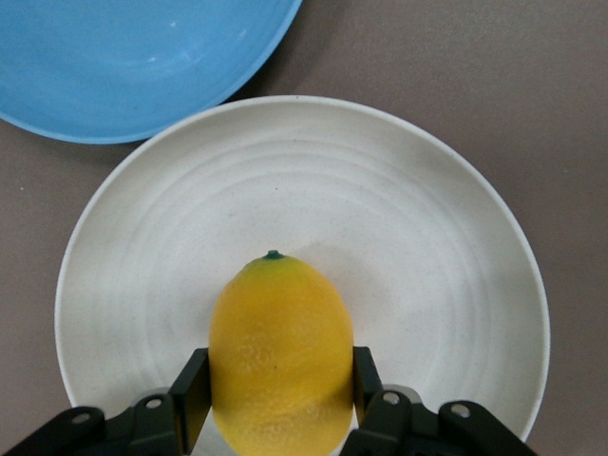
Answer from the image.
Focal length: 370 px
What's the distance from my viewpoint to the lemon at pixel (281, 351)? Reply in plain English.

The depth of the lemon at pixel (281, 351) is 13.2 cm.

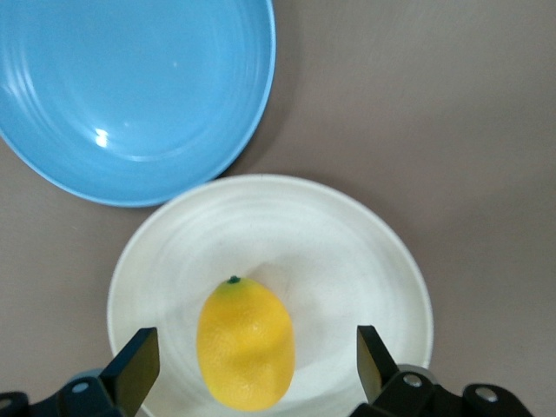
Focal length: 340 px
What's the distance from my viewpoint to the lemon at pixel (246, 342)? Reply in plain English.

The depth of the lemon at pixel (246, 342) is 19.1 cm.

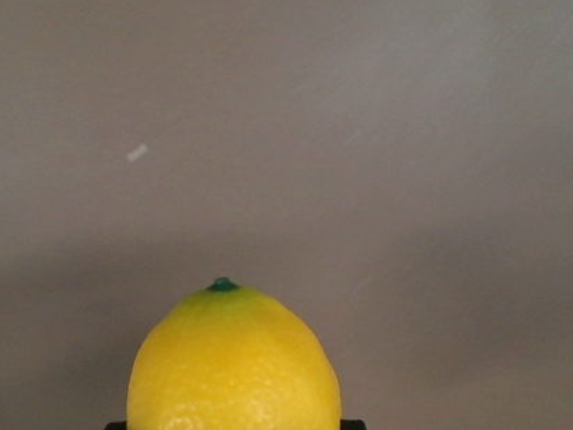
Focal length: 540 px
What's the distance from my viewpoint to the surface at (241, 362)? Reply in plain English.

The depth of the surface at (241, 362) is 13.8 cm.

